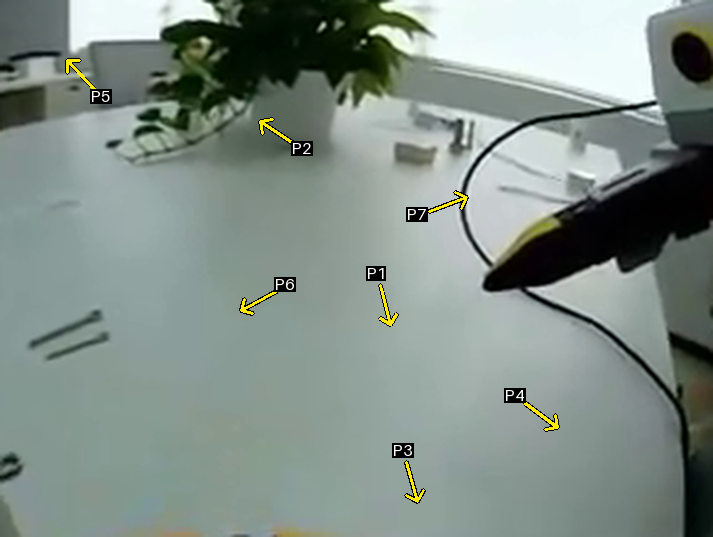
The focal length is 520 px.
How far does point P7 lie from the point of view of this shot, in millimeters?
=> 661
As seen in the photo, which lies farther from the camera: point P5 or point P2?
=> point P5
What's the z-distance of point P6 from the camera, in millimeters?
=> 321
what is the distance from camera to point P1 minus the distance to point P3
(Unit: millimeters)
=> 131
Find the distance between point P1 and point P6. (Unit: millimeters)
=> 95
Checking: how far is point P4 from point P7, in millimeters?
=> 442
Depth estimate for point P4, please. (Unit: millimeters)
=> 256
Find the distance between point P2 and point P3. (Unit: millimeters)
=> 702
